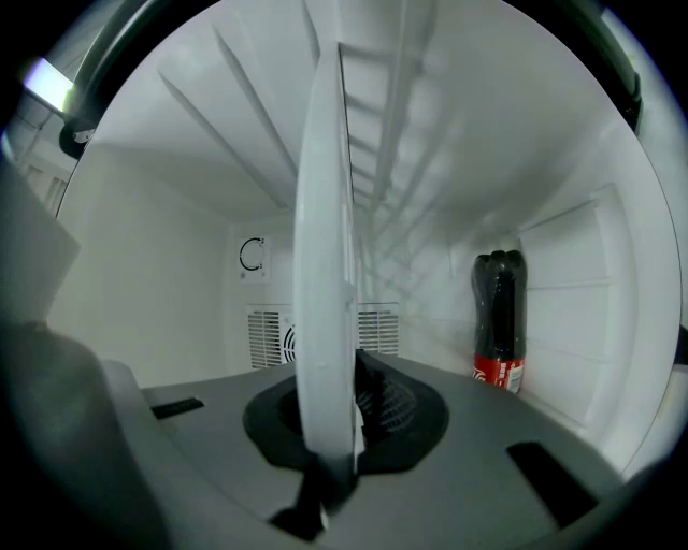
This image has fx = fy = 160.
What distance is the surface at (393, 228) from the camera at in m?
Answer: 0.187 meters
is the camera less than 0.4 meters away from the surface at (441, 362)
(yes/no)
Answer: yes
Is there a vent in this image? (yes/no)
Answer: yes
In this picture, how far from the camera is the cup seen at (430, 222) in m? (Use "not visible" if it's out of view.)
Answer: not visible
